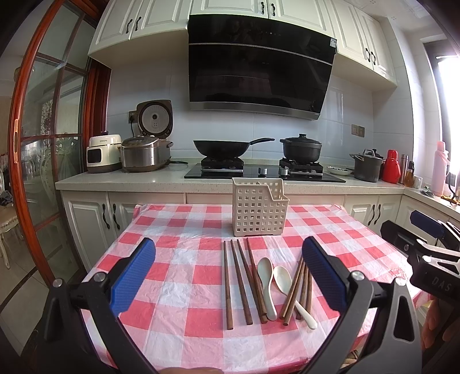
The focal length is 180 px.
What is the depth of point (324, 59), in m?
0.78
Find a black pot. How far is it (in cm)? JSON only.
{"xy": [302, 150], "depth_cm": 87.7}
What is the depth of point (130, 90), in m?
1.06
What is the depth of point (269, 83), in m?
0.95
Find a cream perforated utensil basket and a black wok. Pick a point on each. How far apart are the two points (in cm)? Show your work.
Cream perforated utensil basket: at (259, 208), depth: about 45.5 cm
Black wok: at (218, 150), depth: about 85.6 cm
Gap across the image: about 27.6 cm
Depth gap = 85.6 - 45.5 = 40.1 cm
Straight-line distance = sqrt(gap across the image^2 + depth gap^2) = sqrt(27.6^2 + 40.1^2) = 48.7 cm
